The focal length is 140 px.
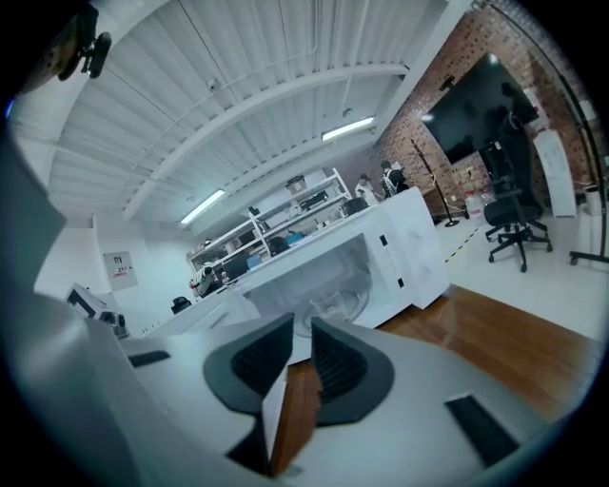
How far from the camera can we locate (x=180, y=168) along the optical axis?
1724 mm

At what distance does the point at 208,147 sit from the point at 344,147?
3020 mm

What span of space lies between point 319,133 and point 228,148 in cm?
191.6

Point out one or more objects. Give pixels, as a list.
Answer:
- clear cup [333, 302]

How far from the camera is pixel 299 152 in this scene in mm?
2858

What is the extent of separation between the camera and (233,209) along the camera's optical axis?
328.4 cm

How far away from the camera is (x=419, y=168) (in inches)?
94.26

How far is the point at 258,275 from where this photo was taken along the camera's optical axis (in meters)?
0.250

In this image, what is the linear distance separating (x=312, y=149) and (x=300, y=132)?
55.6 centimetres

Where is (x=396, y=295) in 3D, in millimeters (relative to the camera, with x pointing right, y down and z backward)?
(199, 117, -270)

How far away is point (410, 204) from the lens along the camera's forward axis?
0.226m

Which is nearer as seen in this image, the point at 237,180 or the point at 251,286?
the point at 251,286

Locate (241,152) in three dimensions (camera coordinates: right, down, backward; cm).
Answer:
(-115.2, -162.0, -224.0)

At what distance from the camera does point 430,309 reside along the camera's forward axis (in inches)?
9.42

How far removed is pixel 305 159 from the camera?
318.2 cm

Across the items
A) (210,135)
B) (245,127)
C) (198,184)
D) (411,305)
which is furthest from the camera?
(198,184)

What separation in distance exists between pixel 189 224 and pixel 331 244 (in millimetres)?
4400

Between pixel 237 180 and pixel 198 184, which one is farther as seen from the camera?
pixel 237 180
